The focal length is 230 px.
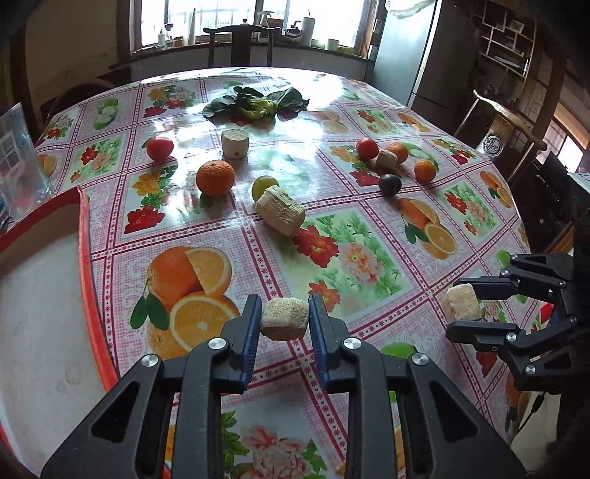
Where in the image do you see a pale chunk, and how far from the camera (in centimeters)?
(285, 319), 10.6 centimeters

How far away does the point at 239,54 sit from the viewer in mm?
1019

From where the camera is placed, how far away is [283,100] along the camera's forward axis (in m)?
0.340

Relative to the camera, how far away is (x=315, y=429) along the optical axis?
0.099 meters

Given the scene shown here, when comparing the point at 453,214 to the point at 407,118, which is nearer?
the point at 453,214

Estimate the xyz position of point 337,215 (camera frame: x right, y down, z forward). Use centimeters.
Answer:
(5.2, -2.5, 21.1)

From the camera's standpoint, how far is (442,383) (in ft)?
0.167

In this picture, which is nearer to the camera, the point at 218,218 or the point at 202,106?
the point at 218,218

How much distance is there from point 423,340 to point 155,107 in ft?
1.576

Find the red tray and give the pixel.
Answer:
(87, 258)

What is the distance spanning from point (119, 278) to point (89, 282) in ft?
0.093

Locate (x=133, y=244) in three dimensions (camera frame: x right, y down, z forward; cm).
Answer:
(-12.8, 0.2, 16.3)

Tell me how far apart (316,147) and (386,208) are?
129mm

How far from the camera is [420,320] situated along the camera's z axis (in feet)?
0.495

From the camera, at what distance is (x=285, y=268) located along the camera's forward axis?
168 mm

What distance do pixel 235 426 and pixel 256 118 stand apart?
0.369 meters

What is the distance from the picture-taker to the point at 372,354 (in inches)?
2.80

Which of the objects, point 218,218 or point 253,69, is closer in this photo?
point 218,218

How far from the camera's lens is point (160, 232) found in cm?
17.4
